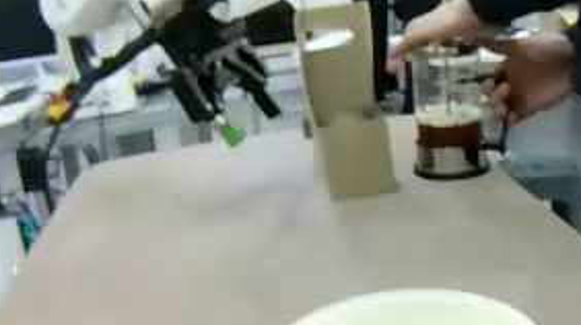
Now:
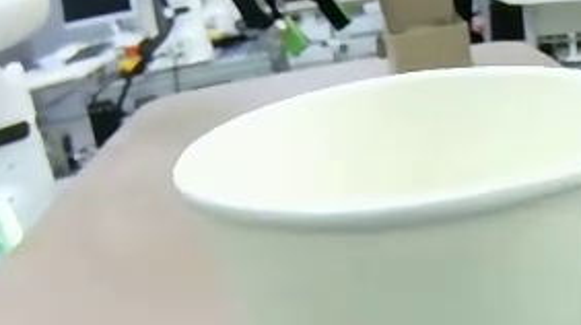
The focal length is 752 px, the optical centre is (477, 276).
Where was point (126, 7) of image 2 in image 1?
[52, 50]
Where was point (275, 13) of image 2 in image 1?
[215, 109]
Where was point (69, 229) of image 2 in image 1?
[35, 308]
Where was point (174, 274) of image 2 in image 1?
out of view
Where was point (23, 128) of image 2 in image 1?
out of view
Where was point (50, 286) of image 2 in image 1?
out of view
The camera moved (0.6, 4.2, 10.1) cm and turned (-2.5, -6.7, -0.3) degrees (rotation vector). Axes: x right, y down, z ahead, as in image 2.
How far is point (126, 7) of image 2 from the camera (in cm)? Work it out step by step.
Same point in image 1: (52, 50)
Lens distortion: too large to triangulate
Depth by eye: about 285.4 cm
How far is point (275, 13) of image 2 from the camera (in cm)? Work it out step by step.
Same point in image 1: (215, 109)
Lens distortion: too large to triangulate
Depth by eye: about 69.5 cm
